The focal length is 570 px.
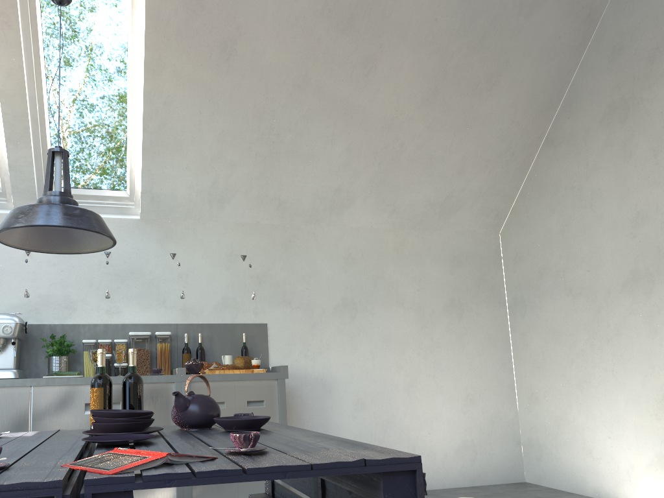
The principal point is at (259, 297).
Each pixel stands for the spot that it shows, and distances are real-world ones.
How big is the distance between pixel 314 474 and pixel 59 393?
2999 mm

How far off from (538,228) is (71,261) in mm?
4051

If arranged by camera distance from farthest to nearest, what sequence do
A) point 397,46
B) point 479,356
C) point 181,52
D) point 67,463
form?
1. point 479,356
2. point 397,46
3. point 181,52
4. point 67,463

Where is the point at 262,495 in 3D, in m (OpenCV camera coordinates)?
(-0.01, 0.93, 2.67)

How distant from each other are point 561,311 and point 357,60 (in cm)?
267

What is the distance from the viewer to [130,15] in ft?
12.8

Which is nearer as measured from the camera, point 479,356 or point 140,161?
point 140,161

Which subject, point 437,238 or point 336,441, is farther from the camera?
point 437,238

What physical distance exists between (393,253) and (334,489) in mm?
3680

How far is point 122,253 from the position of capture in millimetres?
4655

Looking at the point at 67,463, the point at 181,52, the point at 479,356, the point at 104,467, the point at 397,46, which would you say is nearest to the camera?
the point at 104,467

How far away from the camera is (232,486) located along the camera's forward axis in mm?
4048

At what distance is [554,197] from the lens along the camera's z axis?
4.88 m

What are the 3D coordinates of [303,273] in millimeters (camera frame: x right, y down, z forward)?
(373, -213, 5017)

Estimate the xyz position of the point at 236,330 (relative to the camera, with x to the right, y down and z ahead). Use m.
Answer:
(-0.22, 0.28, 4.78)

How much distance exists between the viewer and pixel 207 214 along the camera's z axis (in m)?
4.83

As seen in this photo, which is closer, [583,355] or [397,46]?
[397,46]

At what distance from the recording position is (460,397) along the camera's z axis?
17.1 ft

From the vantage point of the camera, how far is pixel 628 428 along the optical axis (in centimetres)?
417

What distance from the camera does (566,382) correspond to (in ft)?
15.6

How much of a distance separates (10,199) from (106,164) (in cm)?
81

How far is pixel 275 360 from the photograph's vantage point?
15.8 feet

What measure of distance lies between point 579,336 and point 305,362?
2241 mm
